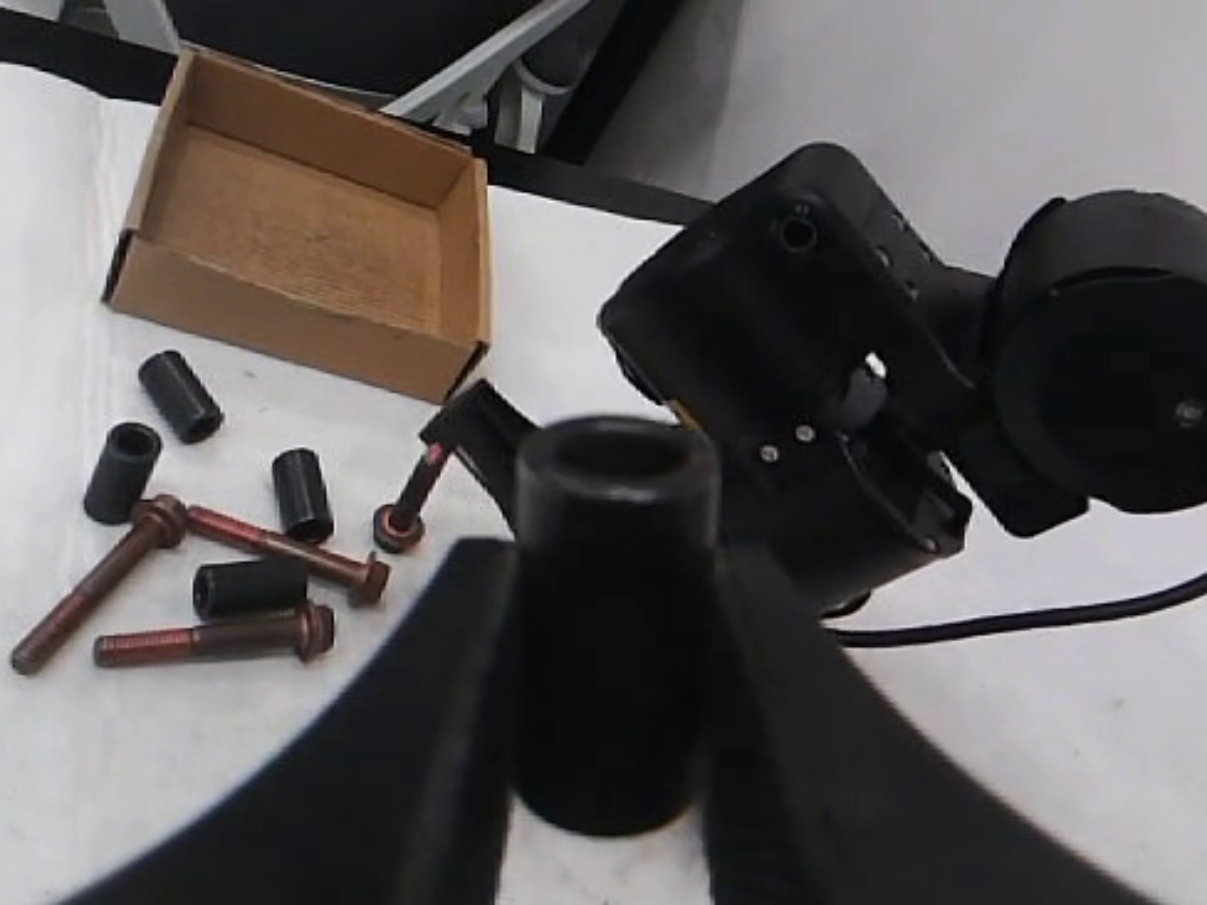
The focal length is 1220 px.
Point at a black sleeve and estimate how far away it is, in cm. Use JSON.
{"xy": [617, 710], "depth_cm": 10.6}
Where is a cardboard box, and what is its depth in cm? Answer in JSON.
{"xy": [288, 325], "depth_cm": 49.7}
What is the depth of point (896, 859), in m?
0.067
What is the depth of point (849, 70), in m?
1.341
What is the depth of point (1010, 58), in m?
1.123
